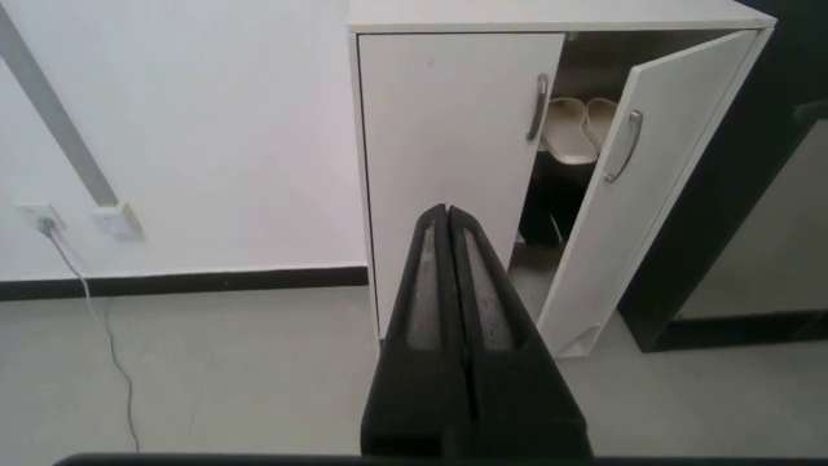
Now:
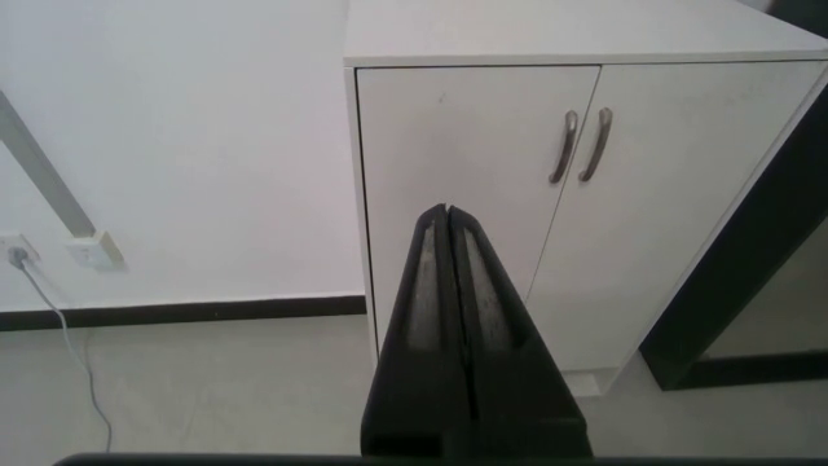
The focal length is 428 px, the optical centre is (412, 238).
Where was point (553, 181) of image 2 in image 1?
[529, 139]
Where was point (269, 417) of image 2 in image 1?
[278, 375]
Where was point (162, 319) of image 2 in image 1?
[177, 288]
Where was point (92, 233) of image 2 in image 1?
[115, 203]
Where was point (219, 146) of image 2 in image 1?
[233, 121]
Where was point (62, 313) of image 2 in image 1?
[86, 282]
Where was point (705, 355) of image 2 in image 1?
[678, 315]
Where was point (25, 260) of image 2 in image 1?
[52, 229]
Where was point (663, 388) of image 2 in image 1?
[642, 350]
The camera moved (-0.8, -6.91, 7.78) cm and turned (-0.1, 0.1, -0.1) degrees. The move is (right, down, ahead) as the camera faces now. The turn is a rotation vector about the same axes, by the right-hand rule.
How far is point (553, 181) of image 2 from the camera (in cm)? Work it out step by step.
In image 1: (529, 139)
Lens distortion: small
With the camera's turn undone = (529, 139) rotated by (0.1, -0.1, 0.1) degrees = (528, 138)
Parallax in y = 138 - 181 = -43 px
Pixels from centre = 138 - 238 = -100 px
Depth = (focal length * move down - pixels from centre * move ahead) / parallax = (428 * (-6.91) - (-100) * 7.78) / (-43) = (-2957.48 - (-778)) / (-43) = -2179.48 / (-43) = 50.7 cm
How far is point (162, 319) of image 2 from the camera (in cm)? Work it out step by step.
In image 1: (177, 288)
Lens distortion: small
With the camera's turn undone = (177, 288) rotated by (0.1, -0.1, 0.1) degrees = (176, 287)
Parallax in y = 287 - 319 = -32 px
Pixels from centre = 287 - 238 = 49 px
Depth = (focal length * move down - pixels from centre * move ahead) / parallax = (428 * (-6.91) - 49 * 7.78) / (-32) = (-2957.48 - 381.22) / (-32) = -3338.7 / (-32) = 104.3 cm
